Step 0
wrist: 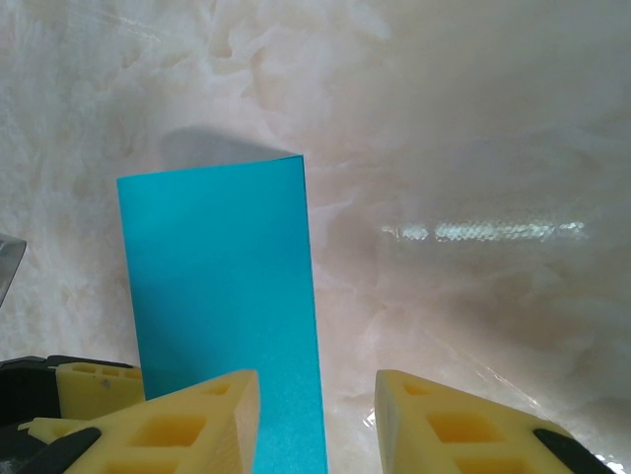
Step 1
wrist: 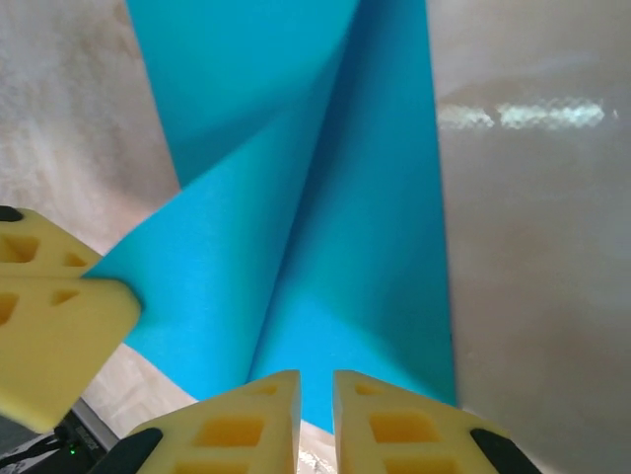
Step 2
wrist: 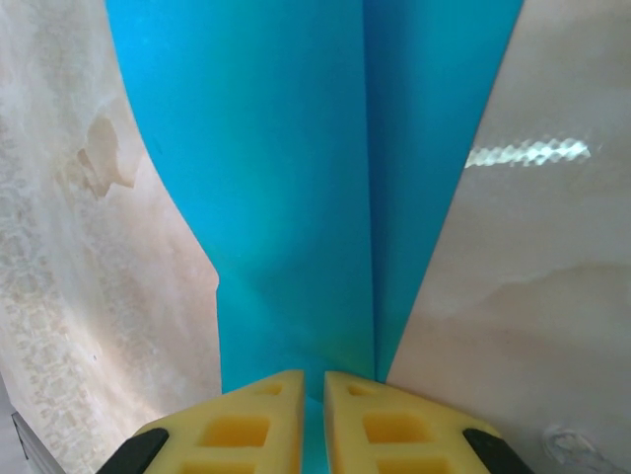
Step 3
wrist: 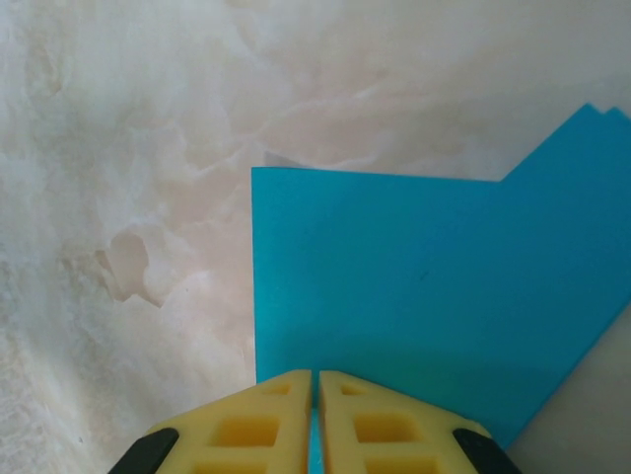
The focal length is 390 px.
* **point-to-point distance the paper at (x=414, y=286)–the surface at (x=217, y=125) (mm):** 65
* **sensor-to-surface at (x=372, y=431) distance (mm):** 71
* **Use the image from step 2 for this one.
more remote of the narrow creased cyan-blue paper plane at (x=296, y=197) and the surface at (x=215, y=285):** surface at (x=215, y=285)
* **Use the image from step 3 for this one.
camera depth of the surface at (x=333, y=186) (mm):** 82
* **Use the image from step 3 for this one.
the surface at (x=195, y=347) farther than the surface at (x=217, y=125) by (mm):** 23
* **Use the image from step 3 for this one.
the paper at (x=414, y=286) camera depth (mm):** 75
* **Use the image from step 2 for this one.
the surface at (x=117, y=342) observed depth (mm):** 181
